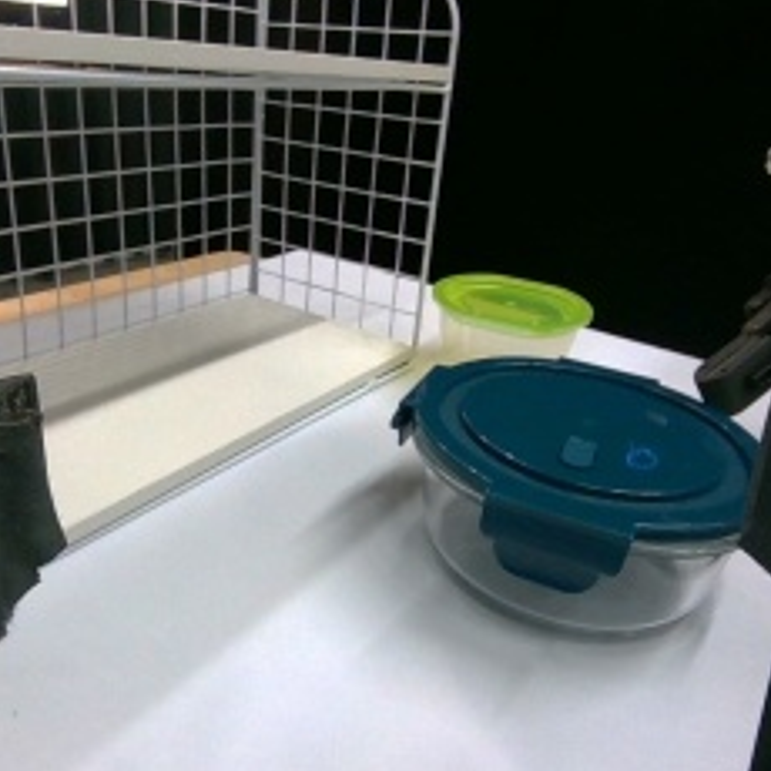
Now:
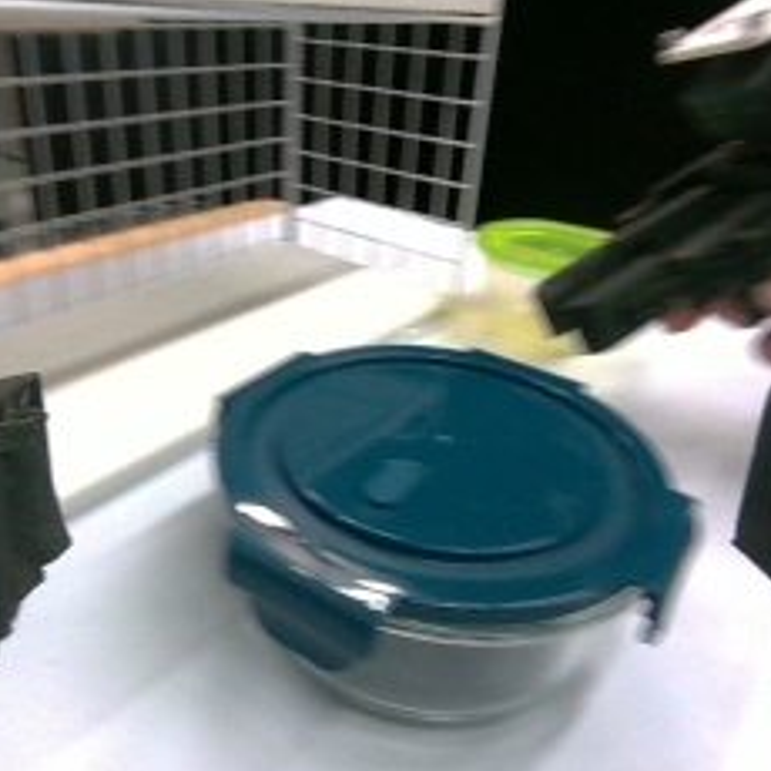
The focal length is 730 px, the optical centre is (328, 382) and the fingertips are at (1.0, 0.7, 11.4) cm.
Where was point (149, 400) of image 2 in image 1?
[115, 448]
